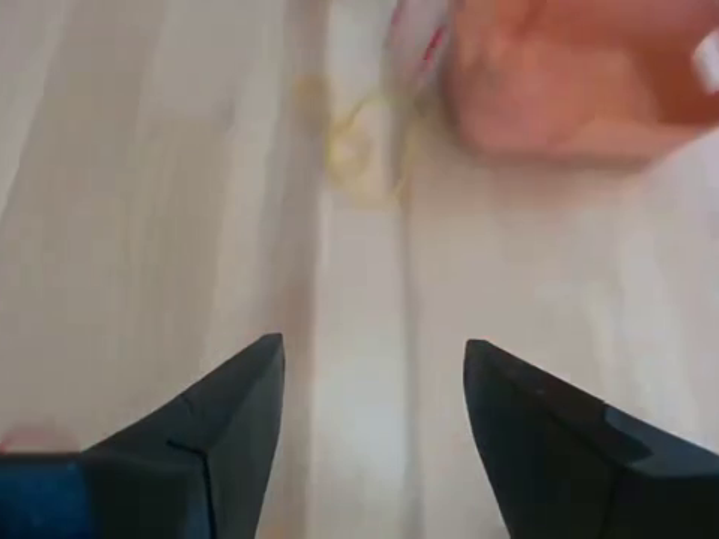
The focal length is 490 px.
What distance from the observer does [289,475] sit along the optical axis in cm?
18.8

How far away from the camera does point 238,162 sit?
0.770 feet

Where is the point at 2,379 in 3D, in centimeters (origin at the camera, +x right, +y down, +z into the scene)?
(-13.7, 4.2, 17.7)

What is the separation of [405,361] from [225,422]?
0.158 metres

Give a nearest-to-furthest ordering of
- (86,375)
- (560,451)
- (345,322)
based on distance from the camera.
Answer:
(560,451)
(86,375)
(345,322)

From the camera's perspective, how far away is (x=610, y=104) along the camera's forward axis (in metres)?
0.304

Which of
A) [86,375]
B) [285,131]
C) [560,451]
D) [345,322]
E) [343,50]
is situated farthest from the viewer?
[343,50]

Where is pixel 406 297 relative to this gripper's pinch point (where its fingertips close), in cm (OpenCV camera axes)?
(1.8, -0.7, 11.9)

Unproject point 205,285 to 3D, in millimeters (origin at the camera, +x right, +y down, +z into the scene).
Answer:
(-67, 7, 209)

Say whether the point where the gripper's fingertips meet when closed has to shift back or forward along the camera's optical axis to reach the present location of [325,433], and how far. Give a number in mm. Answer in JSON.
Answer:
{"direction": "forward", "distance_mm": 88}

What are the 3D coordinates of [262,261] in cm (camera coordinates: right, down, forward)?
(-4.4, -0.4, 21.9)

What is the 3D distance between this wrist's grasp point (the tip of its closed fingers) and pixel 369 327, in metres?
0.109

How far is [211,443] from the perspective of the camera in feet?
0.193

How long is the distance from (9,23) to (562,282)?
310 mm

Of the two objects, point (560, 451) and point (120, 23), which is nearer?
point (560, 451)

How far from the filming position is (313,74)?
10.47 inches

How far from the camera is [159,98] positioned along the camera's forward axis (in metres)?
0.239

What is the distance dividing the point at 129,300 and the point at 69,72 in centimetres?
12.5

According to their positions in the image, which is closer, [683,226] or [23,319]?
[23,319]

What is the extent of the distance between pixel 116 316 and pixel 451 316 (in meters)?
0.148

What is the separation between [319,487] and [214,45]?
0.745ft

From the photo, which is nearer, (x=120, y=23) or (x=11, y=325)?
(x=11, y=325)

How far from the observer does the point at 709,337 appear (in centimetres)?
25.9

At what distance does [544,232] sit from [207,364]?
181mm

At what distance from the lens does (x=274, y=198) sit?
23.2 centimetres

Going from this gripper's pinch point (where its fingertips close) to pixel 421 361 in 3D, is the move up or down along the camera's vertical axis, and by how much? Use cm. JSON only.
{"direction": "down", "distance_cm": 2.1}

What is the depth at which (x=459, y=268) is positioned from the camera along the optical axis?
240 millimetres
